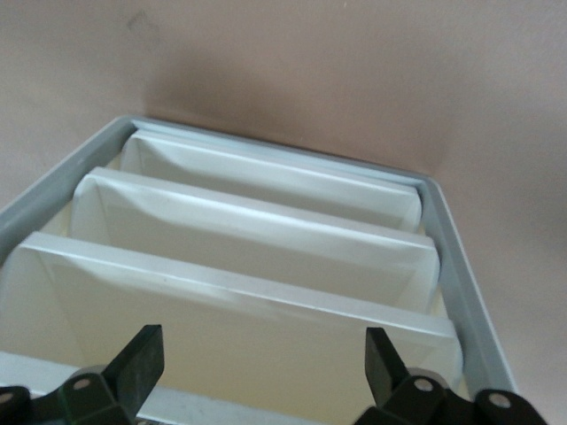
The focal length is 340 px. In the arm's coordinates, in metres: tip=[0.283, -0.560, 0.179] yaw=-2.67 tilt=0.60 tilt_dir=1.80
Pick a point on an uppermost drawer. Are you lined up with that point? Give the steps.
Uppermost drawer: at (213, 403)
Going straight down, the gripper lands at: (276, 293)
Error right in the image ≈ -0.020 m
Error up in the image ≈ -0.012 m
Image right, in the arm's axes = (cos(yaw), sin(yaw)) = (cos(-2.67), sin(-2.67)) = (-0.891, -0.454)
Image up, in the arm's axes = (-sin(yaw), cos(yaw)) = (0.454, -0.891)
Move = error right · image right + error up · image up = -0.020 · (-0.891, -0.454) + (-0.012) · (0.454, -0.891) = (0.012, 0.020) m
Target = tip + move = (0.283, -0.560) + (0.012, 0.020) = (0.295, -0.540) m
Length of the move = √(0.012² + 0.020²) = 0.023 m
Lined up (within 0.02 m)? 0.023 ≥ 0.02, so no
